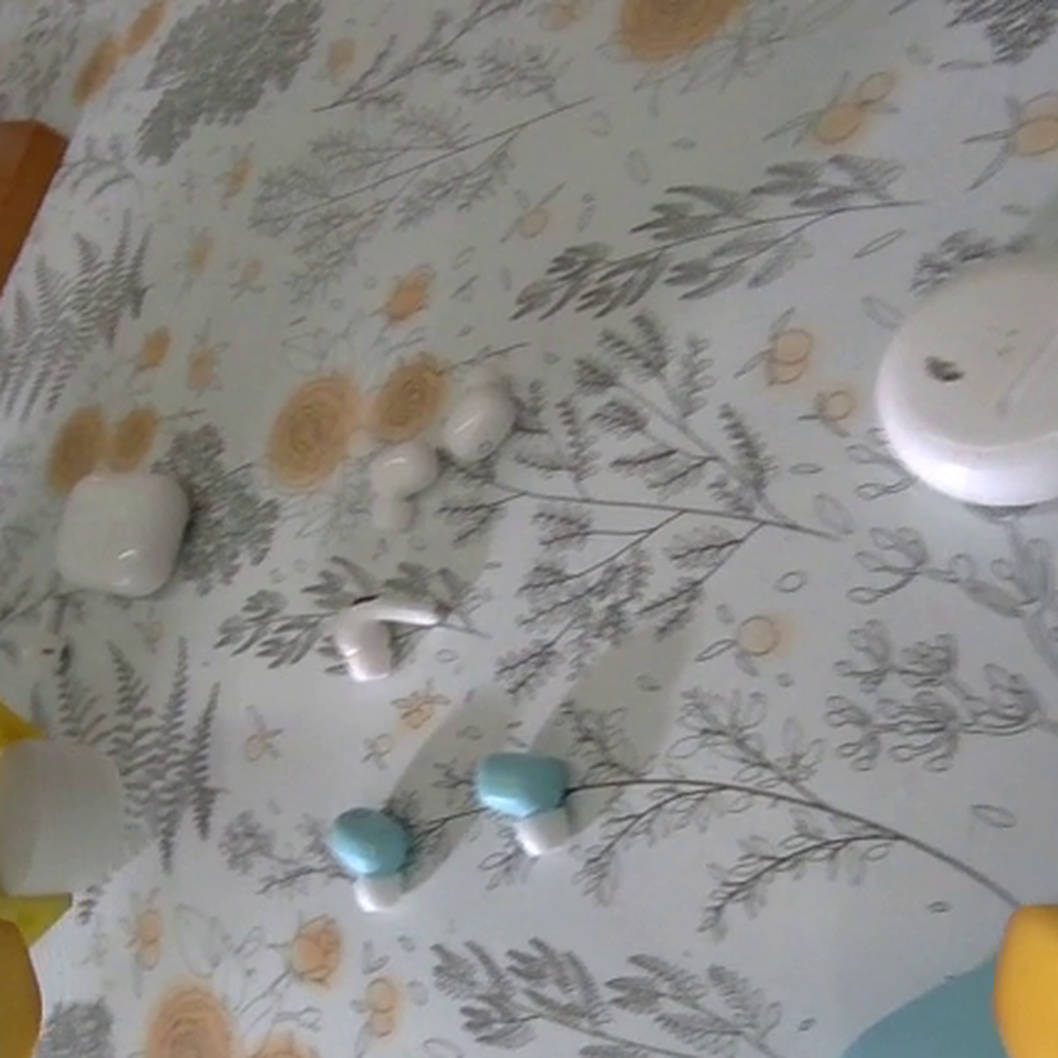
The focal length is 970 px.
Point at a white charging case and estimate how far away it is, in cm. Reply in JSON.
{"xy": [1024, 377], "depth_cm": 17.4}
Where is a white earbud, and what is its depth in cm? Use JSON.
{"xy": [362, 638], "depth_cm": 26.6}
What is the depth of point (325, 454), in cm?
31.4
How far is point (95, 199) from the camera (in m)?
0.464
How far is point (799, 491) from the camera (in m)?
0.216
